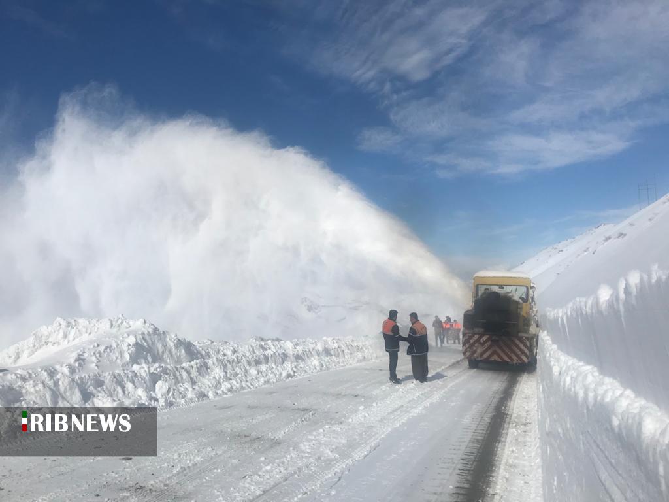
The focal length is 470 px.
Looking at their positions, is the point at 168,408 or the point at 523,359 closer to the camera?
the point at 168,408

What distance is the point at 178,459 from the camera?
5.64 metres

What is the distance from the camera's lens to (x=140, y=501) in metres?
4.51

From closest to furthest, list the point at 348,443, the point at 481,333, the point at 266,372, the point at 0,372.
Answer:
the point at 348,443, the point at 0,372, the point at 266,372, the point at 481,333

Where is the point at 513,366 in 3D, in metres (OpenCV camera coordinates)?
(5.95, 3.84, 15.69)

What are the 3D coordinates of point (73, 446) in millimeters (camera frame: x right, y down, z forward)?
(-3391, 2534, 6121)

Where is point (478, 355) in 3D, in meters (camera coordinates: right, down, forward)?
(4.47, 3.26, 14.62)

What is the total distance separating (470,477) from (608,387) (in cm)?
326

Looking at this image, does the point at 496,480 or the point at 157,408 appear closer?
the point at 496,480

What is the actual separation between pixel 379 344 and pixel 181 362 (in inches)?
402

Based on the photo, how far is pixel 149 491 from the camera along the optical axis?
4754 mm

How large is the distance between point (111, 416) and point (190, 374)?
276 cm

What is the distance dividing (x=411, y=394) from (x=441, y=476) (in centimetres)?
492

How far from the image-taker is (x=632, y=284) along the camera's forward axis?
231 centimetres

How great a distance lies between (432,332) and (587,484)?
25.7 metres

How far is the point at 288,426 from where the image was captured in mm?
7277

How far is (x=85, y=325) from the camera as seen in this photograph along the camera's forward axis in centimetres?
1405

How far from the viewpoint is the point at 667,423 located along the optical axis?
1783mm

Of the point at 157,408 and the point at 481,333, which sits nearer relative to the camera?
the point at 157,408

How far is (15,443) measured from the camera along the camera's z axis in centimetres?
616

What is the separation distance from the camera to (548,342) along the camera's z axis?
7.76 meters

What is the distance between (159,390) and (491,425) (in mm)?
6230

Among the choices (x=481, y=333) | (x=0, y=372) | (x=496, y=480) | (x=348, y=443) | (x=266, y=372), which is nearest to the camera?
(x=496, y=480)
